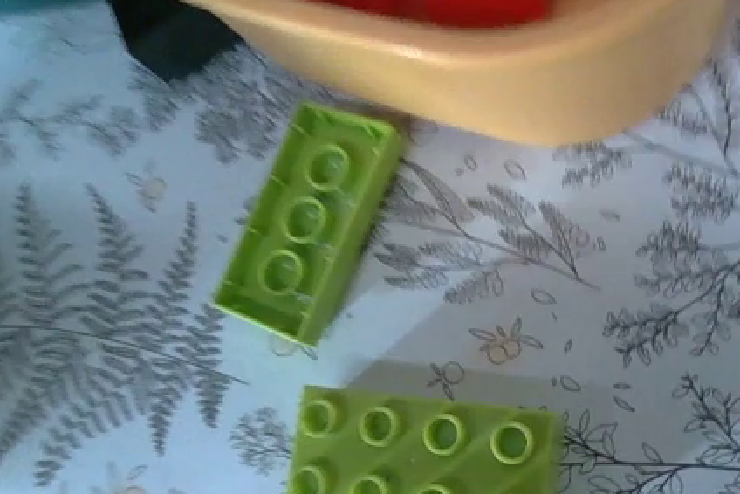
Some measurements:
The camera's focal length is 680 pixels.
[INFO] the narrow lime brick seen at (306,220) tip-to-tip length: 6 centimetres
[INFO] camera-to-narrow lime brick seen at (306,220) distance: 19 centimetres
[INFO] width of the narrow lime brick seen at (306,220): 3 centimetres
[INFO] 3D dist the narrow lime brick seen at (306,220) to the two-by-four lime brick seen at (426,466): 8 centimetres
